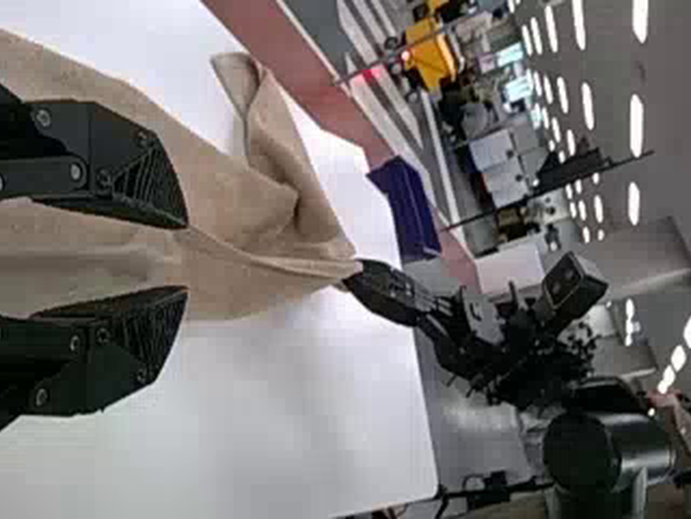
Q1. Which is the more distant of the spot at pixel (469, 262) and the spot at pixel (253, 83)?
A1. The spot at pixel (469, 262) lies farther out.

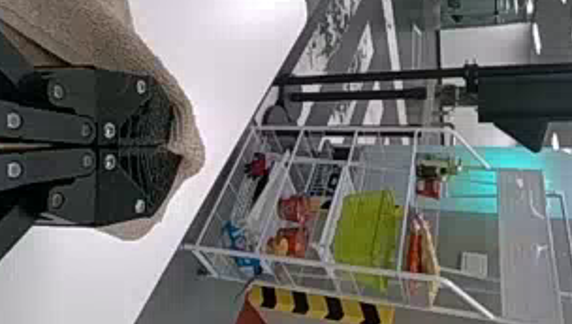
Q2. Which is the more distant of the spot at pixel (382, 262) and the spot at pixel (286, 110)?
A2. The spot at pixel (286, 110) lies farther out.

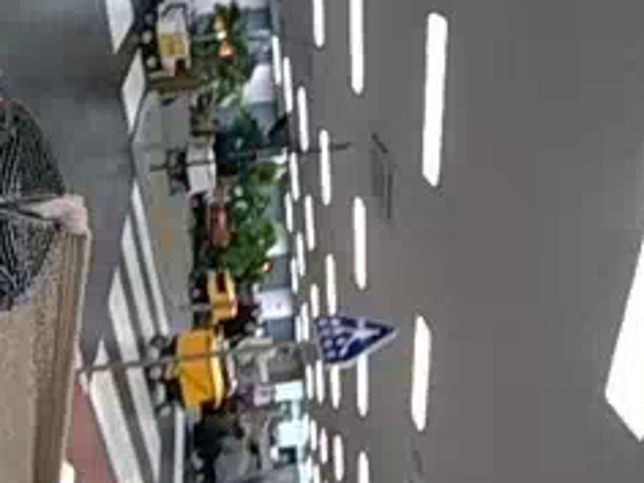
Q3. Which is the more distant of the spot at pixel (487, 85) and the spot at pixel (118, 427)?
A3. The spot at pixel (118, 427) lies farther out.

